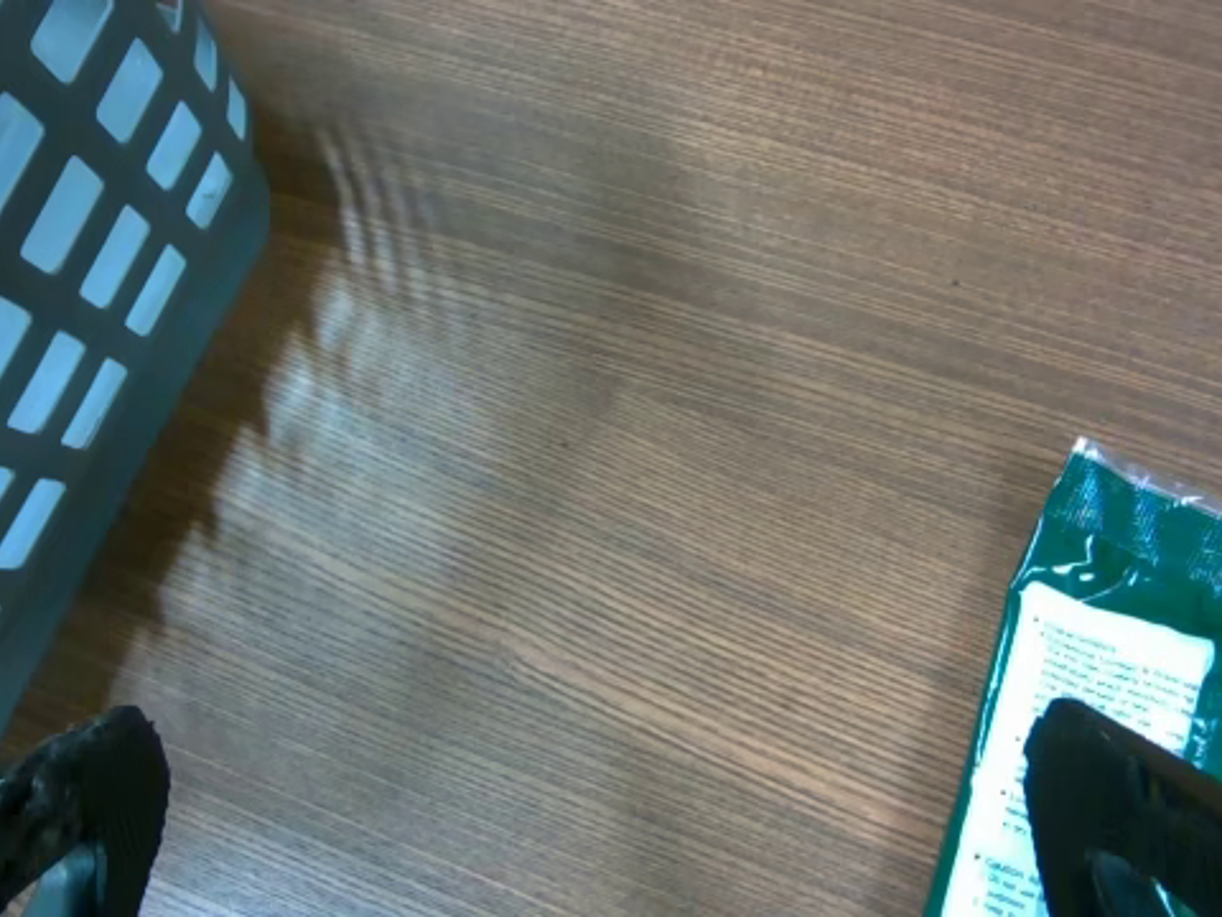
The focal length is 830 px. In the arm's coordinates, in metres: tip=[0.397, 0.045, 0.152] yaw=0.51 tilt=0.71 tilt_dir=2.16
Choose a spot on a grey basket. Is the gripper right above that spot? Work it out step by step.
Grey basket: pixel (26, 189)
Going straight down, the gripper lands at: (630, 703)
Gap right in the image ≈ -0.131 m
Gap up in the image ≈ 0.110 m
Image right, in the arm's axes = (cos(yaw), sin(yaw)) = (cos(0.51), sin(0.51)) = (0.873, 0.488)
Image up, in the arm's axes = (-sin(yaw), cos(yaw)) = (-0.488, 0.873)
Move = gap right · image right + gap up · image up = -0.131 · (0.873, 0.488) + 0.110 · (-0.488, 0.873) = (-0.168, 0.032) m
Goal = tip + move = (0.397, 0.045) + (-0.168, 0.032) = (0.229, 0.077) m
Length of the move = √((-0.168)² + 0.032²) = 0.171 m
Lined up (within 0.02 m)? 0.171 ≥ 0.02, so no
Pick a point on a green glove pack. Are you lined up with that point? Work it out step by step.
Green glove pack: pixel (1197, 620)
Going straight down, the gripper lands at: (630, 703)
Gap right in the image ≈ 0.163 m
Gap up in the image ≈ 0.025 m
Image right, in the arm's axes = (cos(yaw), sin(yaw)) = (cos(0.51), sin(0.51)) = (0.873, 0.488)
Image up, in the arm's axes = (-sin(yaw), cos(yaw)) = (-0.488, 0.873)
Move = gap right · image right + gap up · image up = 0.163 · (0.873, 0.488) + 0.025 · (-0.488, 0.873) = (0.130, 0.101) m
Goal = tip + move = (0.397, 0.045) + (0.130, 0.101) = (0.527, 0.146) m
Length of the move = √(0.130² + 0.101²) = 0.165 m
Lined up (within 0.02 m)? 0.165 ≥ 0.02, so no
